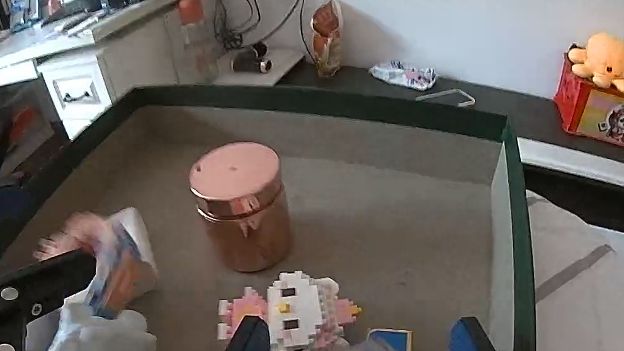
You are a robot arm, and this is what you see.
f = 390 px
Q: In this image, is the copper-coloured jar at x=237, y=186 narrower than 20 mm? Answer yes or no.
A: no
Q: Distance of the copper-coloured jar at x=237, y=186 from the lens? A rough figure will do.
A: about 7 in
